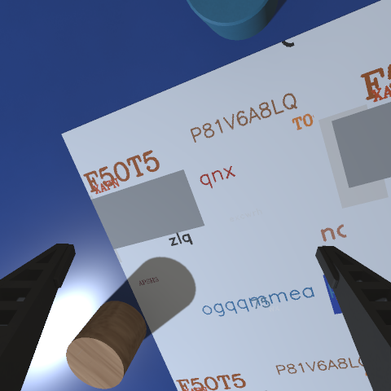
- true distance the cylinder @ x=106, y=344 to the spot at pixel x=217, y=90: 0.157 m.
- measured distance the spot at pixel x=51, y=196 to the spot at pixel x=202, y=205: 0.101 m.
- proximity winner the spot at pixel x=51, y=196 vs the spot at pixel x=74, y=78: The spot at pixel x=74, y=78.
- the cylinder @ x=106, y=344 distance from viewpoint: 0.189 m.
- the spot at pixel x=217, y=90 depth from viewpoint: 0.165 m.
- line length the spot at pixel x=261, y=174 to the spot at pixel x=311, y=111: 0.040 m.
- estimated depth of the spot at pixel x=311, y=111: 0.158 m.
